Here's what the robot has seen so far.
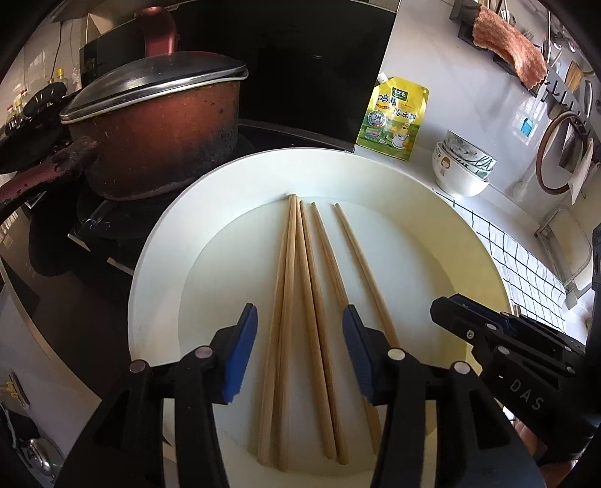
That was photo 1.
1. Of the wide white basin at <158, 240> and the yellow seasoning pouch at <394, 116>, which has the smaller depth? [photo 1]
Of the wide white basin at <158, 240> and the yellow seasoning pouch at <394, 116>, the lower depth value goes to the wide white basin.
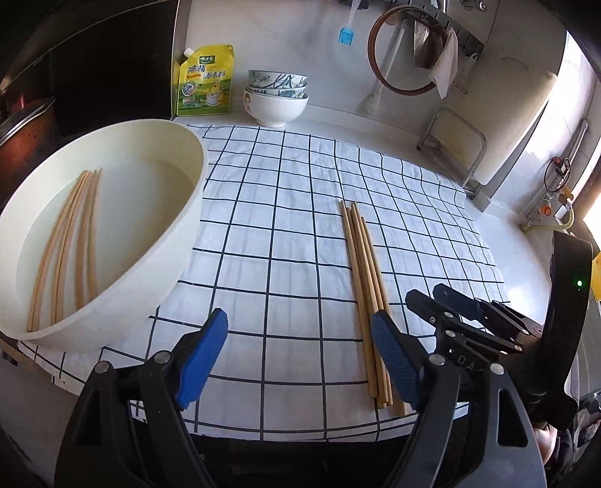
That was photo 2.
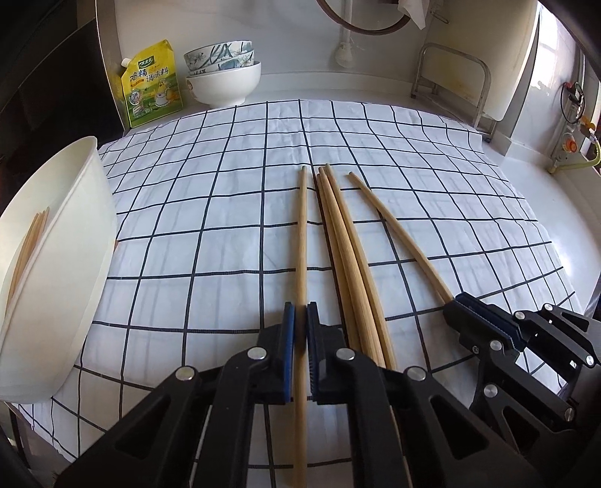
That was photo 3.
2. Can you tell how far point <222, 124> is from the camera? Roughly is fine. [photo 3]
Point <222, 124> sits 267 mm from the camera.
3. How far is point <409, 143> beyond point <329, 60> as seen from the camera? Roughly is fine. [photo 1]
The range offset of point <409, 143> beyond point <329, 60> is 120 mm.
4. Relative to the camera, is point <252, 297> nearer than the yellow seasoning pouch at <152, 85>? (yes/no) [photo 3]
Yes.
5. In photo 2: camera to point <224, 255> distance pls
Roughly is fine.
The z-distance from the camera to point <224, 255> is 214 mm.
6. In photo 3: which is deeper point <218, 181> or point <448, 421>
Comparing point <218, 181> with point <448, 421>, the object at greater depth is point <218, 181>.
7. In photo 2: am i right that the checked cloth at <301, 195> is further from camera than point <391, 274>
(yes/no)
Yes.
